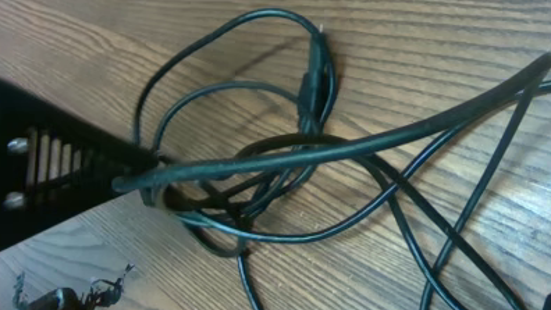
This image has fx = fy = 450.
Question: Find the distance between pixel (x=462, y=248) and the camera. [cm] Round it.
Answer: 21 cm

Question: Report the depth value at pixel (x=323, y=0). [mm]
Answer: 289 mm

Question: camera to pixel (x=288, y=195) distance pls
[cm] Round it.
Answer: 28 cm

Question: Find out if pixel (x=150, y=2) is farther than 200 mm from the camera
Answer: Yes

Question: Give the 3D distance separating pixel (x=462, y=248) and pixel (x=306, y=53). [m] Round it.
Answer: 0.15 m

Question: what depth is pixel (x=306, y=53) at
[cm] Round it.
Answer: 29 cm

